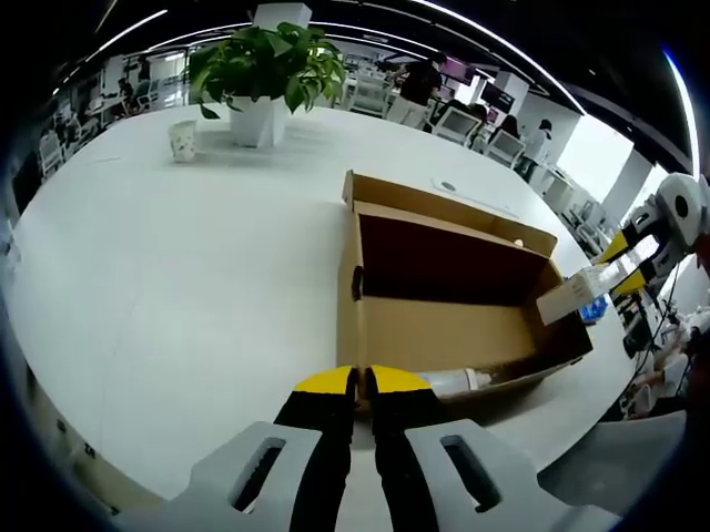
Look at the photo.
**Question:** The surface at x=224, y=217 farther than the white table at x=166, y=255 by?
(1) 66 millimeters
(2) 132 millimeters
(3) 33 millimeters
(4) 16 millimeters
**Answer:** (1)

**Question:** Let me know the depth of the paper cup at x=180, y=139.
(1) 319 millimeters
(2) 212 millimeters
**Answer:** (1)

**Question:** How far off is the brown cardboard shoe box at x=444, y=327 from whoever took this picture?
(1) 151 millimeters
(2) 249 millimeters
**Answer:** (2)

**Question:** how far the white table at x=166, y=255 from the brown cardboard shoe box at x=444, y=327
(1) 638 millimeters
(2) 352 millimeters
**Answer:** (2)

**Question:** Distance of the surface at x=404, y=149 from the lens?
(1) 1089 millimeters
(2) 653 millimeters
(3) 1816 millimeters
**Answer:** (2)

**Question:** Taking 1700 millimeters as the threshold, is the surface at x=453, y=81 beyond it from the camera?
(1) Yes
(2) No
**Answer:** (1)

